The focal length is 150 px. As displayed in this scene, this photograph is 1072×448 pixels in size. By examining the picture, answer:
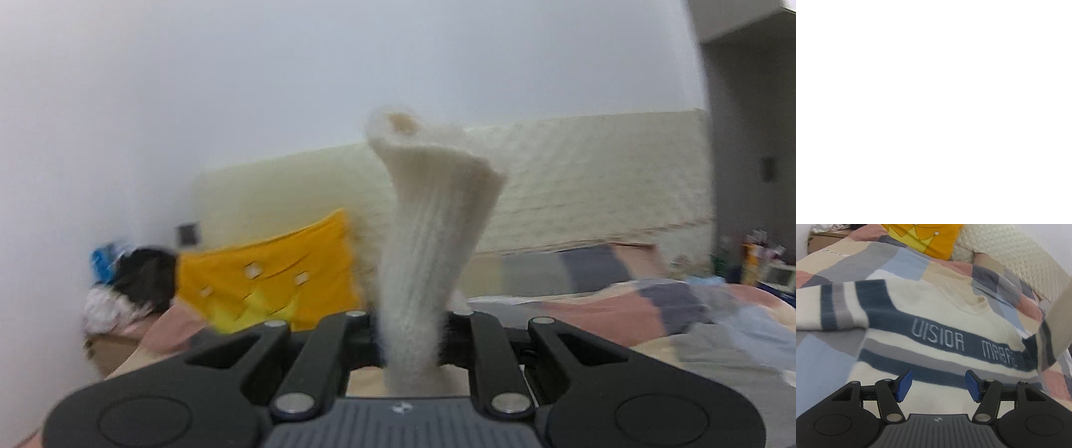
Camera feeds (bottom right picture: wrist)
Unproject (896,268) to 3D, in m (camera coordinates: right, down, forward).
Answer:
(-0.150, -0.269, 0.550)

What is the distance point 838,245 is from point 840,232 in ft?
1.13

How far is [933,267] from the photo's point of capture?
2.247ft

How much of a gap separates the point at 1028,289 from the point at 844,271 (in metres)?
1.20

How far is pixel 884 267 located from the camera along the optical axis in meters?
0.52

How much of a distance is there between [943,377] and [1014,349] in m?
0.30

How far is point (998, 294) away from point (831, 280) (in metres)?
0.80

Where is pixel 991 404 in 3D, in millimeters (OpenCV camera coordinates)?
(30, 36, 70)

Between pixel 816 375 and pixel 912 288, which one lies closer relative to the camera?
pixel 816 375

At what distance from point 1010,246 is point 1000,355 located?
37.93 inches

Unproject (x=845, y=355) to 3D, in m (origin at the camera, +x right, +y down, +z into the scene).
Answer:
(-0.161, 0.034, 0.239)

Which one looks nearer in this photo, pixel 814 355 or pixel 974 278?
pixel 814 355

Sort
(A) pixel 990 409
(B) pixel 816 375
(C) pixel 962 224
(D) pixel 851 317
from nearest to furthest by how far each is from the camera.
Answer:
(A) pixel 990 409
(B) pixel 816 375
(D) pixel 851 317
(C) pixel 962 224

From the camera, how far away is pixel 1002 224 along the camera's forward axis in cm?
79.9

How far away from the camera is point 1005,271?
93.0cm

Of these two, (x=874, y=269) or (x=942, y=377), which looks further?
(x=874, y=269)

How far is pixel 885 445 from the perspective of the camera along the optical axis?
43 millimetres

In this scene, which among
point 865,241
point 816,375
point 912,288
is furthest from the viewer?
point 865,241

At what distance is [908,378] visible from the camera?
0.13 m

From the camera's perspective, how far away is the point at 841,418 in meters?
0.05

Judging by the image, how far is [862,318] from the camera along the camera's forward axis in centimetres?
28.0

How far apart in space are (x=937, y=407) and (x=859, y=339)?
0.20 metres

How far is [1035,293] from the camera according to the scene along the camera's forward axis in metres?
1.04
